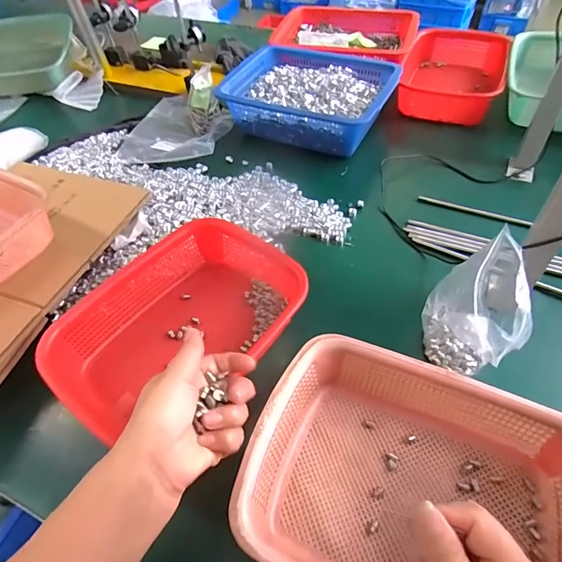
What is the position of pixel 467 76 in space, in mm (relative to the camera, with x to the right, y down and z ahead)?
(438, -481, 959)

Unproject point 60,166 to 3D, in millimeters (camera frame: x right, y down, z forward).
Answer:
(-424, -221, 786)

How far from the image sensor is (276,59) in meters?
0.900

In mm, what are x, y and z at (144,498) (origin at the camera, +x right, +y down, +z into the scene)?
(-92, 147, 276)

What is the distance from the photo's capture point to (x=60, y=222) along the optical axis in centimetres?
63.2

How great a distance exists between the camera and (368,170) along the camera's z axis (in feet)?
2.453

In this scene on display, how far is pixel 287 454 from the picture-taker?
42.0 cm

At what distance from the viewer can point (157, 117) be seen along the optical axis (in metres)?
0.877

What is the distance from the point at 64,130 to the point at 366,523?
992 mm

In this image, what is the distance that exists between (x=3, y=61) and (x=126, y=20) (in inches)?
15.76

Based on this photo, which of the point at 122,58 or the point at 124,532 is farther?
the point at 122,58

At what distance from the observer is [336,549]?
375mm

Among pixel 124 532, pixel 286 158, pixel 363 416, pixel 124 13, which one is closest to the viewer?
pixel 124 532

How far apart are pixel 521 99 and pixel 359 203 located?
1.340 ft

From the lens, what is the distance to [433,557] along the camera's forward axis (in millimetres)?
240

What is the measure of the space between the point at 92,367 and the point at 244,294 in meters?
0.212

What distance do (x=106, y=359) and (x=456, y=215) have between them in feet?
1.834

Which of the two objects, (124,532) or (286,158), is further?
(286,158)

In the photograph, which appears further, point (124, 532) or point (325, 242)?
point (325, 242)

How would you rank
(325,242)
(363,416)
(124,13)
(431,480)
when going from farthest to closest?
(124,13), (325,242), (363,416), (431,480)

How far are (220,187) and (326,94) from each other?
0.937 feet

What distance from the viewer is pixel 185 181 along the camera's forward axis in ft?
2.396

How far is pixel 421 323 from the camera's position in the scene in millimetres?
518
